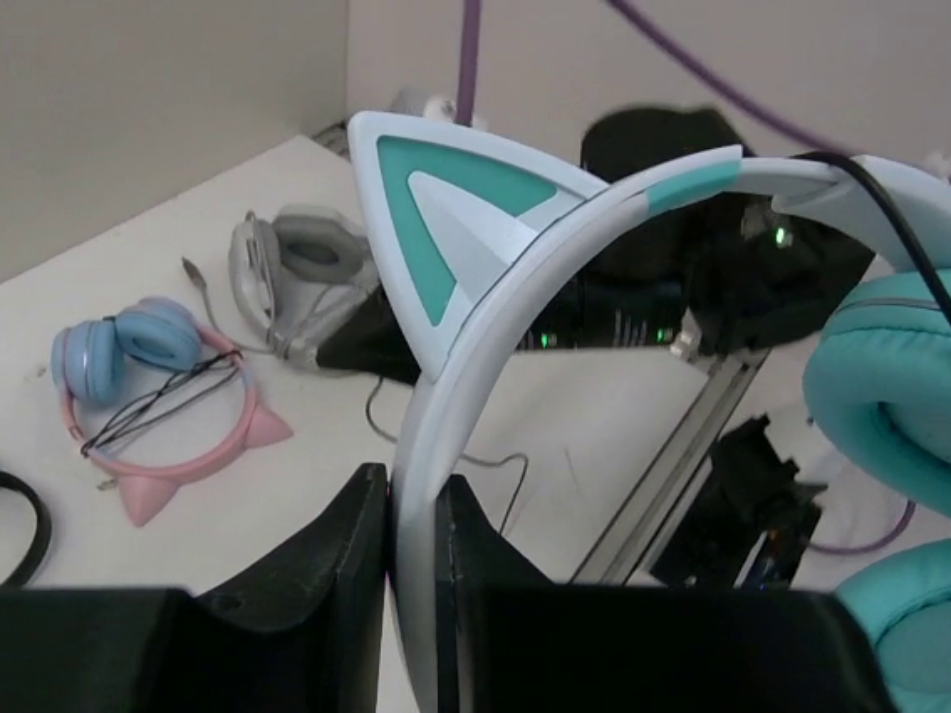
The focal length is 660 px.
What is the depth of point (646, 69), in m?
0.726
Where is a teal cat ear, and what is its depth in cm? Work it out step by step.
Position in the image: (457, 197)
Edges: (349, 132), (505, 270)
Size in pixels = √((505 − 349)² + (270 − 132)²) = 208 px
True size ≈ 3.8 cm
Distance from the camera = focal length × true size / size in pixels = 660 × 3.8 / 208 = 12.1 cm
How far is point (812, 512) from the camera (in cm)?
68.5
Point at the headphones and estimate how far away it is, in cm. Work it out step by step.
Position in the image: (155, 331)
Edges: (112, 318), (207, 476)
Size in pixels = √((207 − 112)² + (476 − 318)²) = 184 px
True size ≈ 18.8 cm
Distance from the camera = focal length × true size / size in pixels = 660 × 18.8 / 184 = 67.4 cm
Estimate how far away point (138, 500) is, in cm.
59.5
